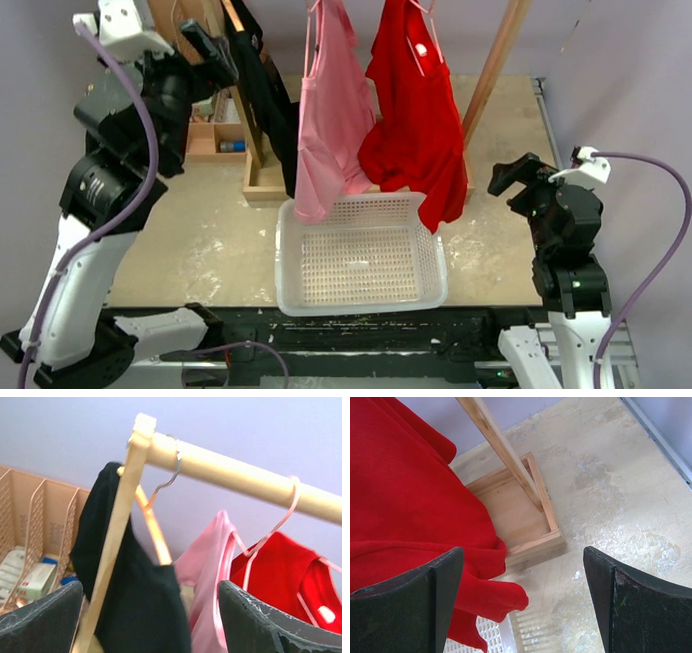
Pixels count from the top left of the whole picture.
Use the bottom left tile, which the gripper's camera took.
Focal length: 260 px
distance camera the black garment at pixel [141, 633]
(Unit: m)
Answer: around 0.330 meters
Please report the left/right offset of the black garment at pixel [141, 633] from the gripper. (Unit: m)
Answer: left 0.021 meters
